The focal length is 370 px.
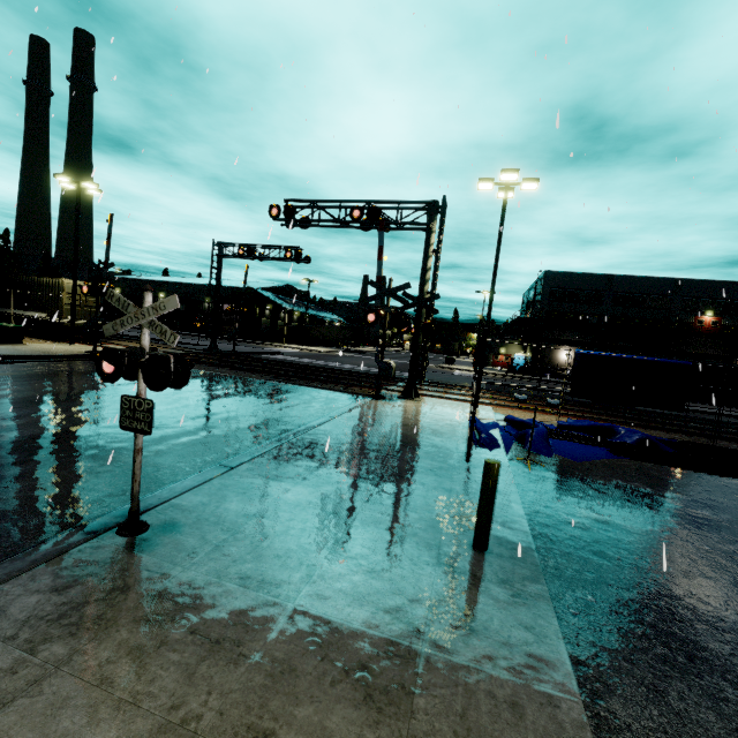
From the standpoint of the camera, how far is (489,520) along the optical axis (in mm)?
4816

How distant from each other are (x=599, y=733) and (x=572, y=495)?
5449 mm

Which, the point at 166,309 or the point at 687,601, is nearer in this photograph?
the point at 166,309

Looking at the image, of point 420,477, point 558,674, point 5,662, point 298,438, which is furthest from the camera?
point 298,438

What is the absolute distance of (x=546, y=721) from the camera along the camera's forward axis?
268 centimetres

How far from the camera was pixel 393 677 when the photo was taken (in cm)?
289

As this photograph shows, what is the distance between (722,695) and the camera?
10.6 ft

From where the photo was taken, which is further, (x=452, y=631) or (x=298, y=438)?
(x=298, y=438)

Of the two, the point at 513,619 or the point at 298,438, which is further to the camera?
the point at 298,438

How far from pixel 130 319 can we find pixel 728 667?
23.2 ft

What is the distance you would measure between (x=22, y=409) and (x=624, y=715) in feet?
42.5

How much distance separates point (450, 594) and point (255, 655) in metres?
2.03

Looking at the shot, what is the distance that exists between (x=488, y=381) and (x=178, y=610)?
3106 centimetres

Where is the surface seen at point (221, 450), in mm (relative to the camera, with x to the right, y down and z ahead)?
(-3293, 1821, 8266)

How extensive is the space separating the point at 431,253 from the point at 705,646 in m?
15.0

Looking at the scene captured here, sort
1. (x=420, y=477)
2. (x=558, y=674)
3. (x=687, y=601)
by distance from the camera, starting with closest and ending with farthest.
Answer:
1. (x=558, y=674)
2. (x=687, y=601)
3. (x=420, y=477)

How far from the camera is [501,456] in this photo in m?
9.38

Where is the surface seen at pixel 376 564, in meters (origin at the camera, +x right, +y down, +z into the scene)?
(0.09, 2.28, 4.31)

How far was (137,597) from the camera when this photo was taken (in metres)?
3.40

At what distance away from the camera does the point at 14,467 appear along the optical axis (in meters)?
6.29

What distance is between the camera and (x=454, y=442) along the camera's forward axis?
10227 millimetres

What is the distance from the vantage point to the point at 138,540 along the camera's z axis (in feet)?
14.0

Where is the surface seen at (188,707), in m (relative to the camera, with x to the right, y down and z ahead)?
(-1.22, 2.29, 2.50)
